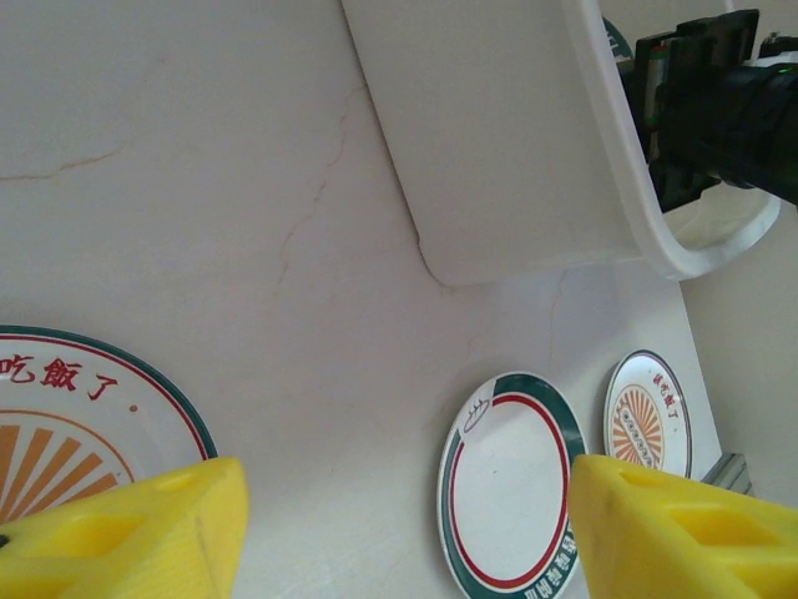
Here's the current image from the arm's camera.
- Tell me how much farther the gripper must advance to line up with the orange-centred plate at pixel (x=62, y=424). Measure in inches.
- 4.0 in
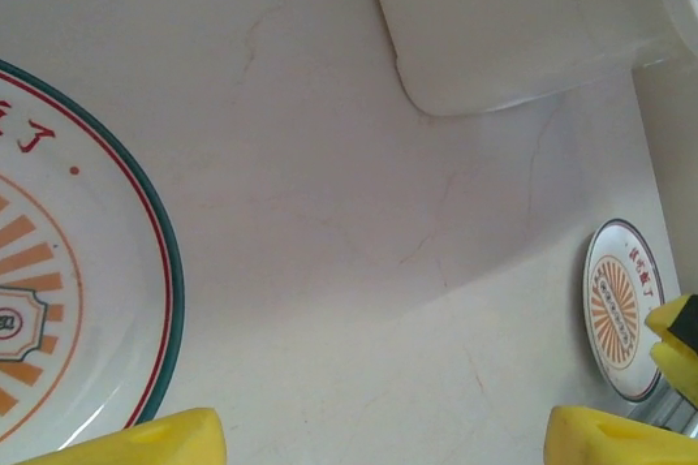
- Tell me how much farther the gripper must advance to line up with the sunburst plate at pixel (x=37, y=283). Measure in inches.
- 3.7 in
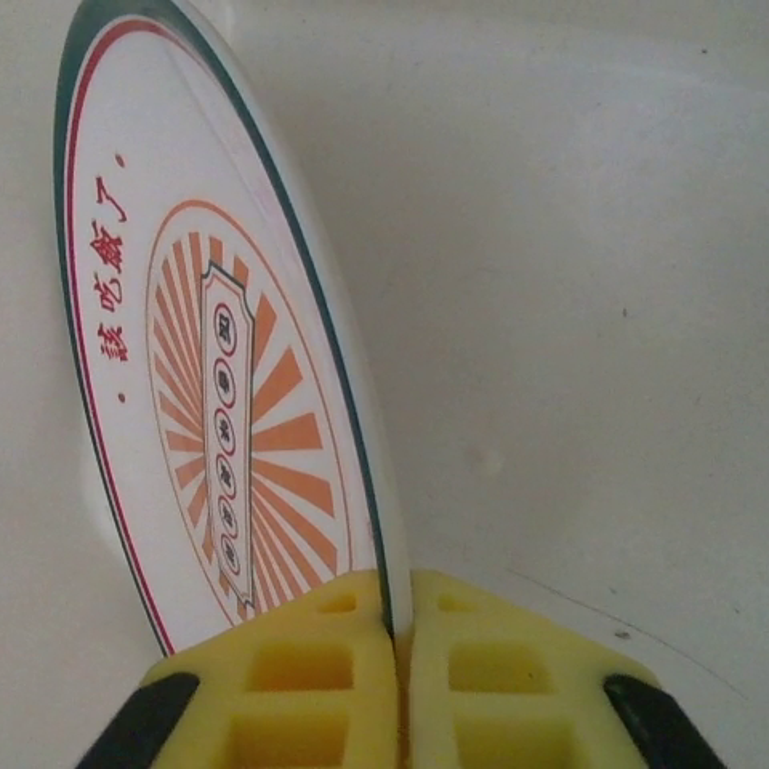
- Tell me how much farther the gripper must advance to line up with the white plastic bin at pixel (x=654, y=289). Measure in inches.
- 2.3 in
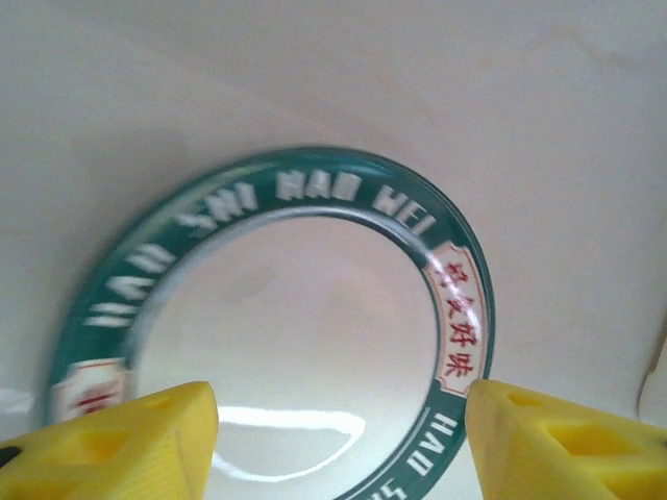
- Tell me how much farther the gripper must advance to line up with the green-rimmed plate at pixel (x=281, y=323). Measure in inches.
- 2.5 in
